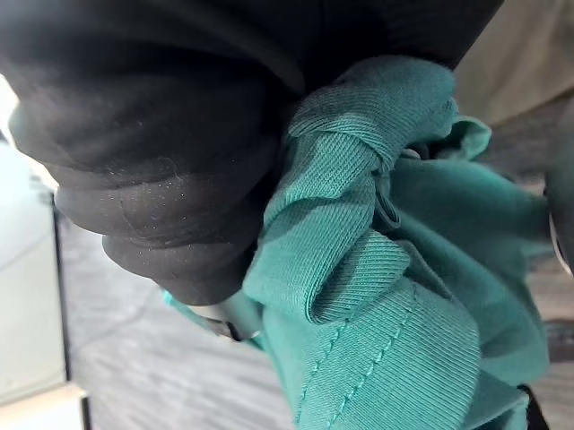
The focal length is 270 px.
Question: What's the range from the camera to the bunched teal cotton cloth seen at 359,269?
Answer: 5.7 cm

Question: Along the viewing direction, how far away is the spot at pixel 94,78?
Answer: 5.1 cm

Question: How far does the spot at pixel 315,150 lie from the point of view of this shot?
Answer: 5.8 cm

